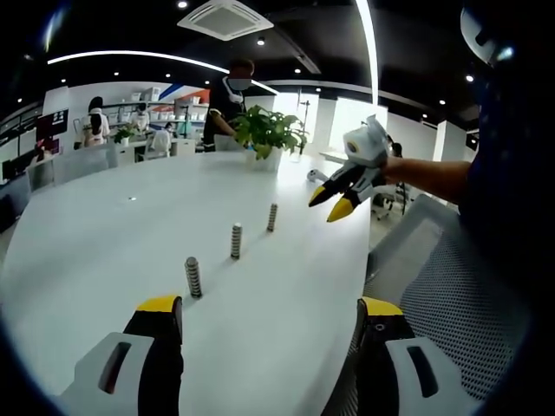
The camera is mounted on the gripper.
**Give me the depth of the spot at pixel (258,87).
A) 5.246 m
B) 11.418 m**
A)

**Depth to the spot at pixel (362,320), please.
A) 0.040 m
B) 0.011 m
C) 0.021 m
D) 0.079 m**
D)

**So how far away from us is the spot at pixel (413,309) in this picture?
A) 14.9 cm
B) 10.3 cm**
A)

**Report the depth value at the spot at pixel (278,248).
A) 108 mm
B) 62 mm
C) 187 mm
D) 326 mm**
D)

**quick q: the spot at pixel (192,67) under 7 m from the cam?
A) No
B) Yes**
B)

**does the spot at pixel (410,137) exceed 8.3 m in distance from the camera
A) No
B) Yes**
A)

